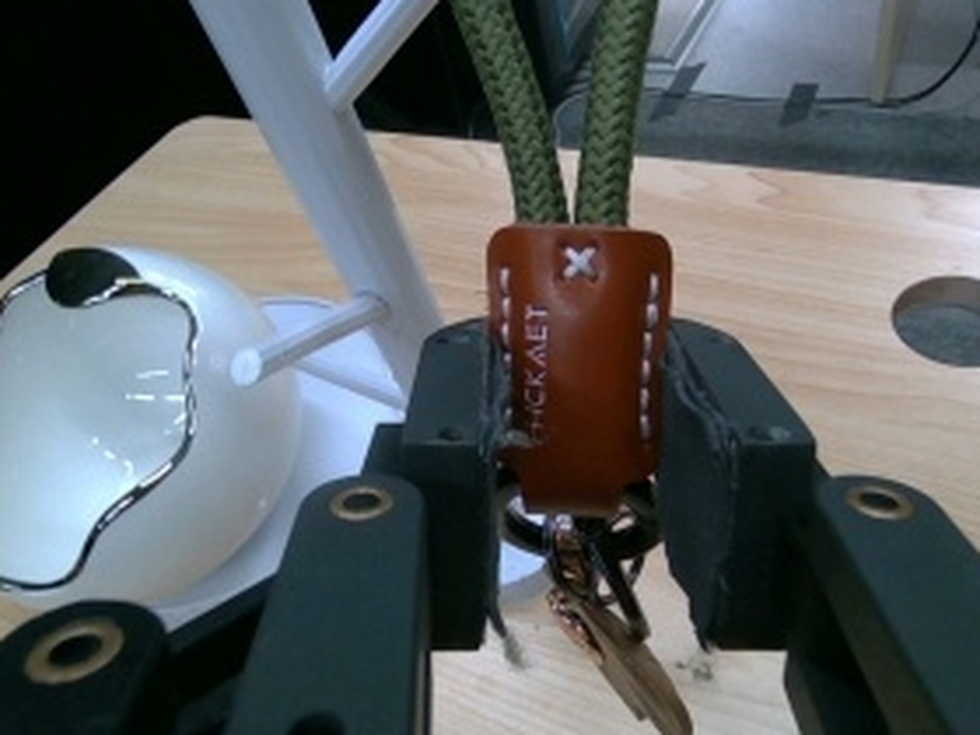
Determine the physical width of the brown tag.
0.7 inches
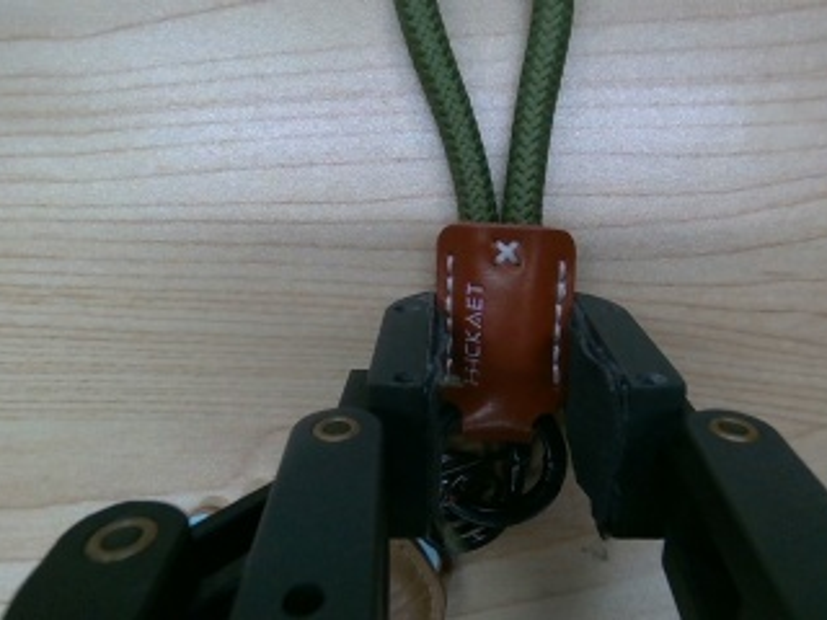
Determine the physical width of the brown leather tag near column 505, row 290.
0.7 inches
